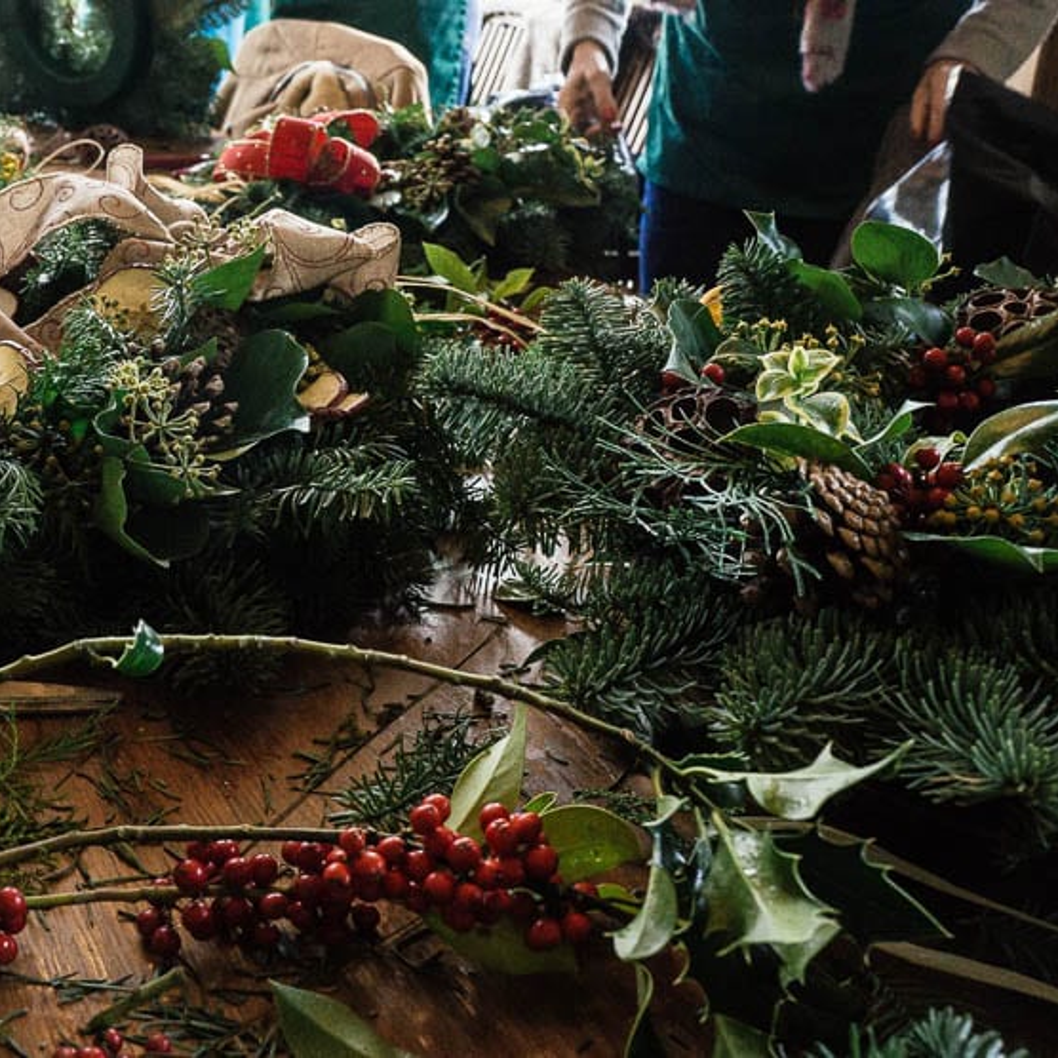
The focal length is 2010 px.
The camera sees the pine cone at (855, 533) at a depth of 81 centimetres.
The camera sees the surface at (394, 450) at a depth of 100 centimetres.
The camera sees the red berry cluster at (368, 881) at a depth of 73 centimetres.
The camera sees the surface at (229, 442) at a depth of 95 centimetres.
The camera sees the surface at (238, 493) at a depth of 95 centimetres.
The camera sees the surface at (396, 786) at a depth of 83 centimetres.
